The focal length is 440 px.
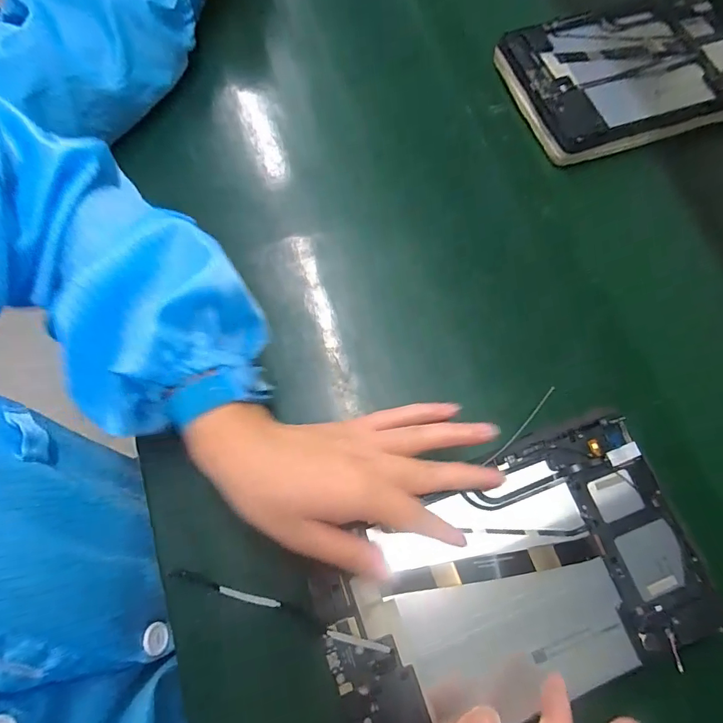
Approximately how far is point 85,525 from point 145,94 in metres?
0.36

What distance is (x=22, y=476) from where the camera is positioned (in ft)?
0.81

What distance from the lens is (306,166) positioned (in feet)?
1.44

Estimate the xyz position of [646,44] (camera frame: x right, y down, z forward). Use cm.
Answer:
(28.9, -31.4, 45.4)

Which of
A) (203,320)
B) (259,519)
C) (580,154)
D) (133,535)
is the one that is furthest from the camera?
(580,154)

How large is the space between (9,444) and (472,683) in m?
0.29

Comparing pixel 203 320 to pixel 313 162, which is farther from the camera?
pixel 313 162

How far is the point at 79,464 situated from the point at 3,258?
124 mm

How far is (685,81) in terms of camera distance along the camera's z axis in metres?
0.44

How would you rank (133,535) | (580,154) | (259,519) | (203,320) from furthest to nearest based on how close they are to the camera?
(580,154) > (133,535) > (203,320) > (259,519)

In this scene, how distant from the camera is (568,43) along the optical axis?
18.38 inches

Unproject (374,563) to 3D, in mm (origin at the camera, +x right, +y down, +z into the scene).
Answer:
(8, 114, 237)

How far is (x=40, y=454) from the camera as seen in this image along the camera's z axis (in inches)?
10.29

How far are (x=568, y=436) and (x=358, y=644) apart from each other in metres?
0.19

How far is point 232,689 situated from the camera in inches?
10.46

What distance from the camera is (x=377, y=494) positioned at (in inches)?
9.29

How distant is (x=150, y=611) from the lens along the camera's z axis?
287 millimetres

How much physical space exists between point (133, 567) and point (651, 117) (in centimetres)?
57.7

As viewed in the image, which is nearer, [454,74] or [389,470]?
[389,470]

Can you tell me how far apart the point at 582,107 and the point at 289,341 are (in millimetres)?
355

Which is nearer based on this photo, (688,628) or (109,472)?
(688,628)

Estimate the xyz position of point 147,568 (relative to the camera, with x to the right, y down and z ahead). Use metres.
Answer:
(-0.145, 0.143, 0.300)

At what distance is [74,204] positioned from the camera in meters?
0.28
